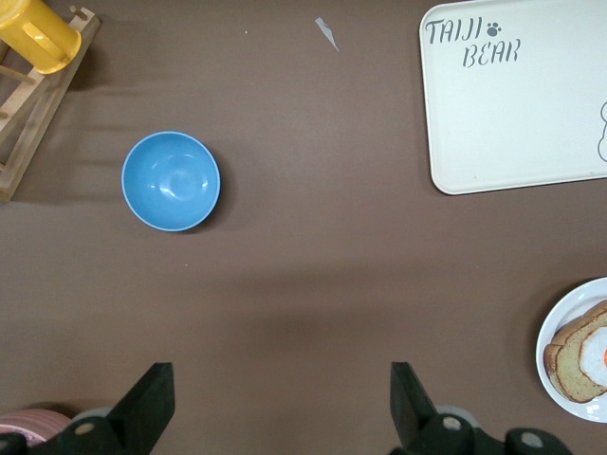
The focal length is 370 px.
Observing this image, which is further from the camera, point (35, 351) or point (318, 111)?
point (35, 351)

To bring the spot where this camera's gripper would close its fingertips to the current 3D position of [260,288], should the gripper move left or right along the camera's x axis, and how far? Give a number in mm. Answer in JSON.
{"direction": "left", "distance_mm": 60}

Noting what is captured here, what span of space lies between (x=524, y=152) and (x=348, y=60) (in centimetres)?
28.9

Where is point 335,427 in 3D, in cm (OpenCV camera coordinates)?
(4.6, 31.1, 57.9)

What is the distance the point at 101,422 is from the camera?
107 millimetres

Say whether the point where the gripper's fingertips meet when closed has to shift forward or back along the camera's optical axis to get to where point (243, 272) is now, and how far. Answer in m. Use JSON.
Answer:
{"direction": "forward", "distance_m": 0.395}

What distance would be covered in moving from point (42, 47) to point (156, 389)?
528mm

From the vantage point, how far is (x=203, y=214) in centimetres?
53.5

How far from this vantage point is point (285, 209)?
21.63 inches

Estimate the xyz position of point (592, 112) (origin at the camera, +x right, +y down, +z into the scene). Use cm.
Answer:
(41.3, -17.3, 52.6)

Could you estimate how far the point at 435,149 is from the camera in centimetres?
53.6

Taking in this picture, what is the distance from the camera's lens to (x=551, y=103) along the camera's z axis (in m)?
0.53

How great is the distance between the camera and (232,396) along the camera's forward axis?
57.8 centimetres

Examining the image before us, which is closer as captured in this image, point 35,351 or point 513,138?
point 513,138

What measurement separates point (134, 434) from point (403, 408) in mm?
90

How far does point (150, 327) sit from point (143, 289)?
0.06m

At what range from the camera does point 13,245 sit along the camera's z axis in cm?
56.2

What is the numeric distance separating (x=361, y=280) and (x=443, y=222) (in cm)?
14.9

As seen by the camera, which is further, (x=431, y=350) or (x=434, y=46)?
(x=431, y=350)

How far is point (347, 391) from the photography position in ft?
1.88

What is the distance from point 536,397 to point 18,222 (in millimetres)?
849

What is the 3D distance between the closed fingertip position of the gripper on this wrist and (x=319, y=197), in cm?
40.0

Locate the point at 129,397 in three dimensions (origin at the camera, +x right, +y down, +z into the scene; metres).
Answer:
(-0.059, 0.055, 0.121)

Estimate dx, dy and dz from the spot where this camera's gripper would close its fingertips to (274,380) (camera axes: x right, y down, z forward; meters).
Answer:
(-0.040, 0.171, 0.410)

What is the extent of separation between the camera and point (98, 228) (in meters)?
0.56
